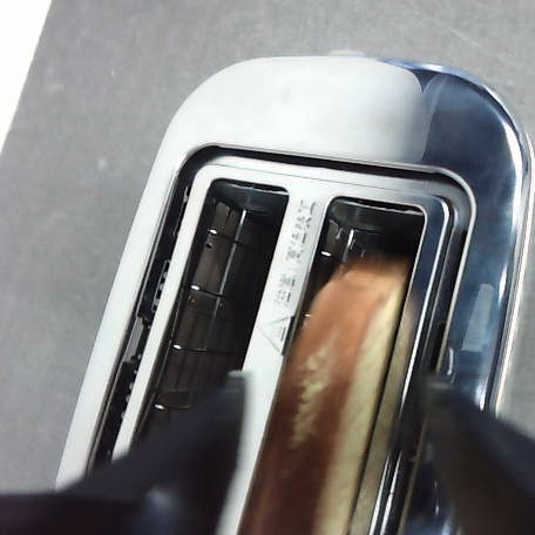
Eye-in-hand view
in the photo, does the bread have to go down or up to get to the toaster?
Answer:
up
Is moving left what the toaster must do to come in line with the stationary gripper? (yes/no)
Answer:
no
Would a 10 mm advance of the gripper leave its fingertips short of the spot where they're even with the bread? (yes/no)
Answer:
yes
